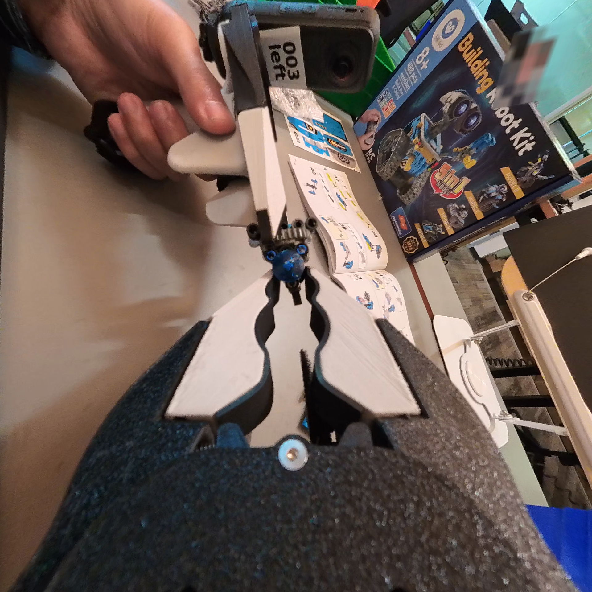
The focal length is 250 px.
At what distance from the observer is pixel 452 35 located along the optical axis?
368mm

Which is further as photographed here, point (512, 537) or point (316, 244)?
point (316, 244)

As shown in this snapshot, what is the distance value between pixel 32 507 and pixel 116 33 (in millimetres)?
253

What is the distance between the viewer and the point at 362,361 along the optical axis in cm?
7.8

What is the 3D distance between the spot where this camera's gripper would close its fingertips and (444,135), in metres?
0.408

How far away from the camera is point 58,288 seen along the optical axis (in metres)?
0.152

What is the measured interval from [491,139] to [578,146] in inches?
189.54

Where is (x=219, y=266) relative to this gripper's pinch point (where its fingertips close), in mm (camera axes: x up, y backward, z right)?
(11, -72, -68)

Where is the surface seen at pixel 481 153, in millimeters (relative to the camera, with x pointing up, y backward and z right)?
(202, -353, 263)

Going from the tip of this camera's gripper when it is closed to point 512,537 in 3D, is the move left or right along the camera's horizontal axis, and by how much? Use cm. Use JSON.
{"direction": "right", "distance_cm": 3.9}

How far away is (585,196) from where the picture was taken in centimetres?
174.2

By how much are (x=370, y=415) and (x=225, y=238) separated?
0.214 meters

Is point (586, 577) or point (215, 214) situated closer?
point (215, 214)

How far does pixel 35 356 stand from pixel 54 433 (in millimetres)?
42

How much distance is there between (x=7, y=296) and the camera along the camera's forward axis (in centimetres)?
13.8

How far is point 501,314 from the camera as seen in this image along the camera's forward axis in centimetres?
316.4

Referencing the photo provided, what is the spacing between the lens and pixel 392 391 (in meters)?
0.069

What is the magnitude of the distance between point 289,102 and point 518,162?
0.314m

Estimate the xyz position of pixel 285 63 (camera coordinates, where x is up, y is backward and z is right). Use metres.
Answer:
(0.174, -0.186, -0.008)

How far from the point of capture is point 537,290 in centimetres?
32.8

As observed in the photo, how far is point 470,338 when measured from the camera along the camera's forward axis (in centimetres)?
47.4

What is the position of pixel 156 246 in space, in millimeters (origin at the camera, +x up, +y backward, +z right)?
(39, -197, -111)

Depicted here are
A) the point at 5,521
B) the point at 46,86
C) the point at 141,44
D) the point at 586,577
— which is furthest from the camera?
the point at 586,577

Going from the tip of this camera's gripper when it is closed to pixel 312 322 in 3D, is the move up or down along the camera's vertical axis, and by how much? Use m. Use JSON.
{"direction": "down", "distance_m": 0.027}

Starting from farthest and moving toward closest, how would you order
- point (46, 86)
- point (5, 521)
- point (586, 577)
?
point (586, 577)
point (46, 86)
point (5, 521)

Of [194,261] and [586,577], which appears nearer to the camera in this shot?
[194,261]

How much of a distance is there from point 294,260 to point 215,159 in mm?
69
